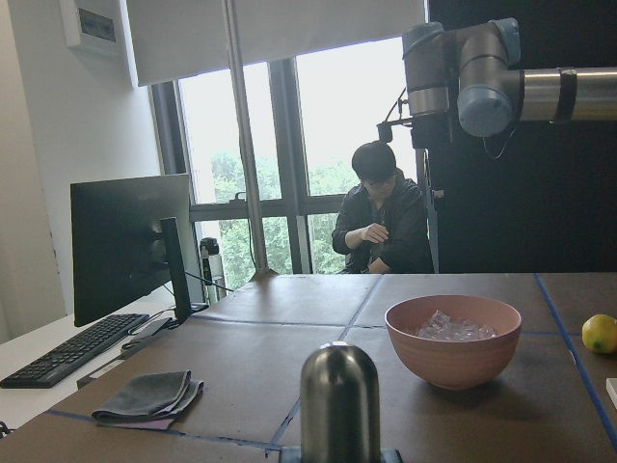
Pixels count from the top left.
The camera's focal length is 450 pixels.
Estimate the distance from the camera to the surface at [580, 115]. (Unit: meters) Digits only. Answer: 0.65
Range to the surface at [538, 309] (meters)? Digits only. Answer: 0.93
Find the distance between the surface at [241, 297] and the camera. (Unit: meters) Digits only. Answer: 1.23
Find the distance between the surface at [33, 157] and the camera. (Unit: meters) Digits only. Answer: 2.13
For this image, determine the depth of the surface at [3, 92]. (Unit: meters) Digits only. Answer: 2.11
The surface at [175, 233] closer than 2 m to the lens? Answer yes or no. Answer: Yes
What is the distance between the surface at [3, 92] and the surface at [580, 115], measured point to point (meters)? Digits only. Answer: 2.41
What's the depth to the surface at [75, 396] (meters)? Digits only. Answer: 0.75
